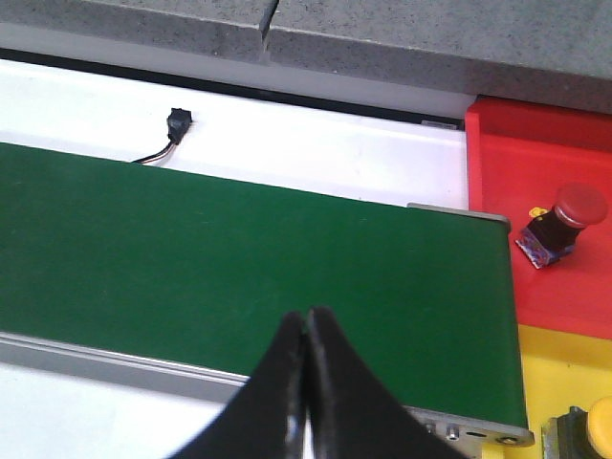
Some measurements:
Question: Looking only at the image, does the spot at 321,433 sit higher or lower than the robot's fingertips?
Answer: lower

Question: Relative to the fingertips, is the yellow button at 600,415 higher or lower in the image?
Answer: lower

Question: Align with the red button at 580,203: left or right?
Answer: right

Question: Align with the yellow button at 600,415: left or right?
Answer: right

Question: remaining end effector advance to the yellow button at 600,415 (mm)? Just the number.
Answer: 120

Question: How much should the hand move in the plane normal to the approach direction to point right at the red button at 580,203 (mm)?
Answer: right 208; down 46

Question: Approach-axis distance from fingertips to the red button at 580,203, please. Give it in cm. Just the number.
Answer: 24.8

